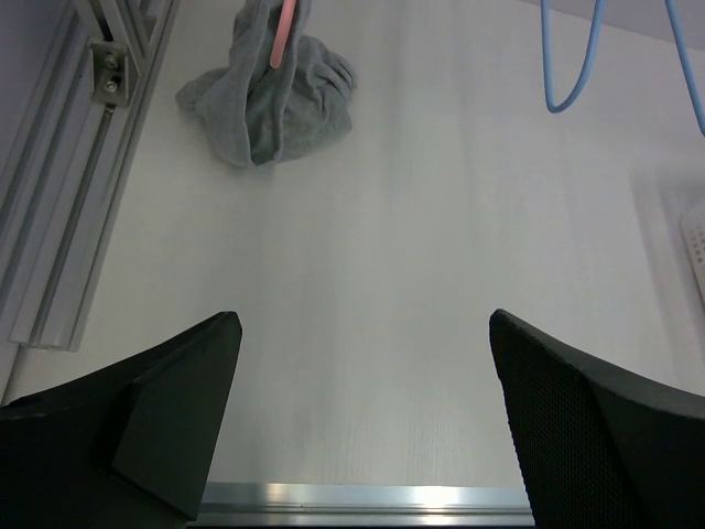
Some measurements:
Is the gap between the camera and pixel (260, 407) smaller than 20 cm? No.
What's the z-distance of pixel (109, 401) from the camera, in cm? Approx. 7.6 cm.
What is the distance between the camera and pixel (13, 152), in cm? Approx. 42.0 cm.
